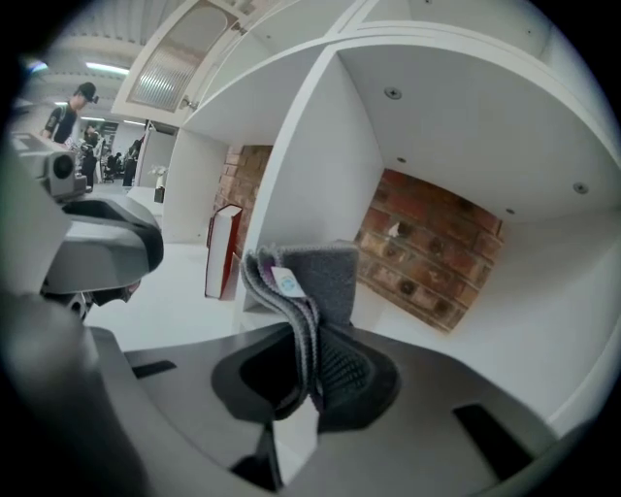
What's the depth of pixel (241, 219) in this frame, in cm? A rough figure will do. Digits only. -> 64
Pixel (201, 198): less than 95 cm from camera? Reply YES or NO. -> YES
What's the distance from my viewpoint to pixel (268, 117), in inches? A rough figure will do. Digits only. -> 9
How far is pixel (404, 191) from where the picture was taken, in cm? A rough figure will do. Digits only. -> 30
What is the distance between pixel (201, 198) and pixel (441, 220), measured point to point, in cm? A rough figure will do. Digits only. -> 90
